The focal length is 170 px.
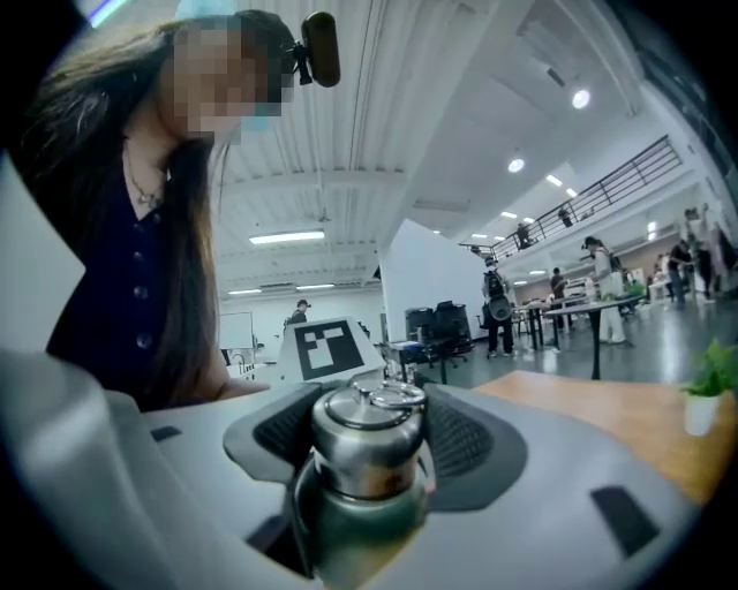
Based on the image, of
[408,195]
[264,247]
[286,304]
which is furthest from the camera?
[286,304]

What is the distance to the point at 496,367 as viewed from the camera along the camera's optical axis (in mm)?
2013

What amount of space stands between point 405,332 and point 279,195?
2.79 m

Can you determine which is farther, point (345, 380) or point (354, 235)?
point (354, 235)

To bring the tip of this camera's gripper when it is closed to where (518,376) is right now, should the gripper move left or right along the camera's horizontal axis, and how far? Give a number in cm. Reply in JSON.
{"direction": "right", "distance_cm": 75.9}

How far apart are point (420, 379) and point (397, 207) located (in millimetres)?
2192

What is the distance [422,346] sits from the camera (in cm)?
161.8

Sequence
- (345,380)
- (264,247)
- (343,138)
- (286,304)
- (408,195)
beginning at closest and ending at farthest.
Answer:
(345,380), (343,138), (408,195), (264,247), (286,304)

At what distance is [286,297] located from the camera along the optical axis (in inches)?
159.96

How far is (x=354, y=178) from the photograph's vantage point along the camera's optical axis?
1.59 meters

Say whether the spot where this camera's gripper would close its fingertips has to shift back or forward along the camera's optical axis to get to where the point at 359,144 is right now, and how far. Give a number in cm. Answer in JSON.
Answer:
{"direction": "forward", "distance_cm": 120.0}

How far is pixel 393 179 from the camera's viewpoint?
1.67 meters

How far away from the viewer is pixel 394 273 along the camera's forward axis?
10.198ft

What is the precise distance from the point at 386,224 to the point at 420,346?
1.83 metres

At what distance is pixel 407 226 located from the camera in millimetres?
3303

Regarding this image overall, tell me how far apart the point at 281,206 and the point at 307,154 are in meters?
0.84

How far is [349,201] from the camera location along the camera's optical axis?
2087 mm

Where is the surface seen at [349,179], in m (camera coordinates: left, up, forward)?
(0.209, 1.225, 1.579)

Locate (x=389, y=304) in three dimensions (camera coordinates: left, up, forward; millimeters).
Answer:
(-329, -116, 3017)

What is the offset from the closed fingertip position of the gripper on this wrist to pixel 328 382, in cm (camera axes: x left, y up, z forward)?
(2.4, -0.8, 1.2)

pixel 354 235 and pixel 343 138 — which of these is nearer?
pixel 343 138

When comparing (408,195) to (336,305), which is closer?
(408,195)

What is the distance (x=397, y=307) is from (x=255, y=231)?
2636 millimetres

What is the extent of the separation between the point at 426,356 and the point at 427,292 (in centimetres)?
185.2

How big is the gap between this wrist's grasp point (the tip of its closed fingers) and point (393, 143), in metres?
1.96

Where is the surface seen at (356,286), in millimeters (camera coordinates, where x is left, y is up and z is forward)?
(347, 306, 4463)

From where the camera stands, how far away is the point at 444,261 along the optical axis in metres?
3.44
